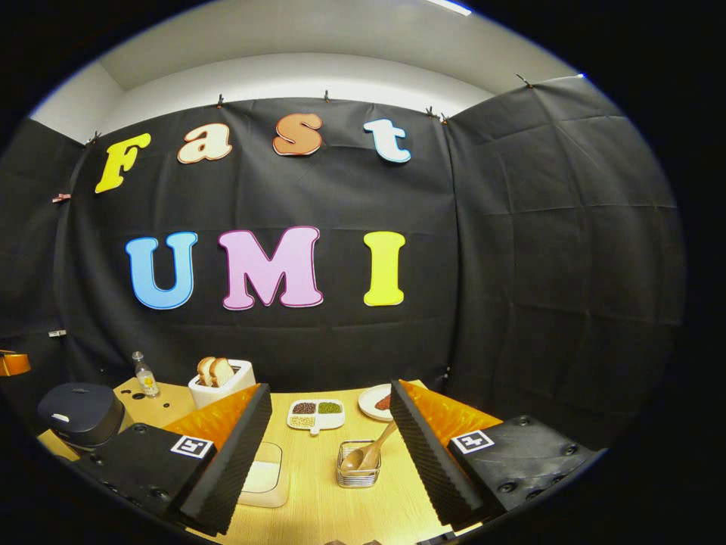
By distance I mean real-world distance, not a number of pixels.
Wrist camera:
The Euclidean distance from point (x=409, y=295) to point (x=406, y=236) measures 10.6 in.
Point (x=409, y=295) lies at roughly 38.7 in from the camera.
Looking at point (x=406, y=236) and point (x=241, y=346), the camera sits closer to point (x=241, y=346).
